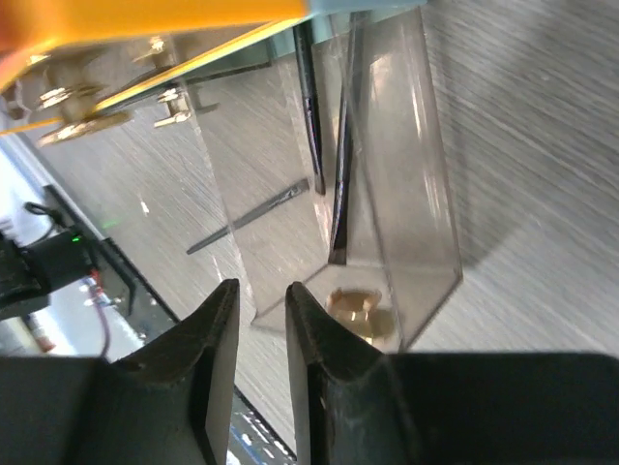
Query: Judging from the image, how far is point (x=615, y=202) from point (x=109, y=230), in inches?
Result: About 17.6 in.
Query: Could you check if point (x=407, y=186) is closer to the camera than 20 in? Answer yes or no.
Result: yes
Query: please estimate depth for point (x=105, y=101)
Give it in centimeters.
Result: Maybe 14.6 cm.
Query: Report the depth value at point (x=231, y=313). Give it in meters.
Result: I'd say 0.117 m.
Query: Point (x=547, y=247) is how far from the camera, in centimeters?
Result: Close to 17.4 cm.
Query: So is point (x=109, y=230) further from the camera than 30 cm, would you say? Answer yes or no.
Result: yes
